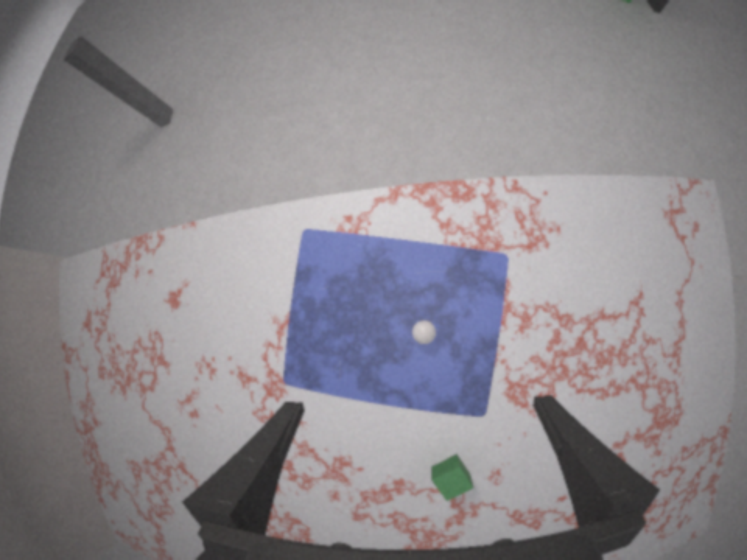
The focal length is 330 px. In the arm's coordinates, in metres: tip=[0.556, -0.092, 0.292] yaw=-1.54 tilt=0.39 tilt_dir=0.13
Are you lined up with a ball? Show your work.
Ball: pixel (424, 332)
Spot straight below the gripper: (425, 340)
Gap right in the image ≈ -0.002 m
Gap up in the image ≈ 0.010 m
Image right, in the arm's axes = (cos(yaw), sin(yaw)) = (cos(-1.54), sin(-1.54)) = (0.031, -1.000)
Image up, in the arm's axes = (-sin(yaw), cos(yaw)) = (1.000, 0.031)
Move = gap right × image right + gap up × image up = -0.002 × (0.031, -1.000) + 0.010 × (1.000, 0.031) = (0.010, 0.002) m
New position = tip + move = (0.556, -0.092) + (0.010, 0.002) = (0.566, -0.090) m
Length of the move = √(0.010² + 0.002²) = 0.010 m
Lined up (within 0.02 m)? 0.010 < 0.02, so yes
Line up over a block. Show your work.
Block: pixel (452, 478)
Spot straight below the gripper: (425, 340)
Gap right in the image ≈ 0.027 m
Gap up in the image ≈ -0.166 m
Image right, in the arm's axes = (cos(yaw), sin(yaw)) = (cos(-1.54), sin(-1.54)) = (0.031, -1.000)
Image up, in the arm's axes = (-sin(yaw), cos(yaw)) = (1.000, 0.031)
Move = gap right × image right + gap up × image up = 0.027 × (0.031, -1.000) + (-0.166) × (1.000, 0.031) = (-0.165, -0.032) m
New position = tip + move = (0.556, -0.092) + (-0.165, -0.032) = (0.391, -0.124) m
Length of the move = √((-0.165)² + (-0.032)²) = 0.168 m
Lined up before the move (within 0.02 m)? 0.168 ≥ 0.02, so no
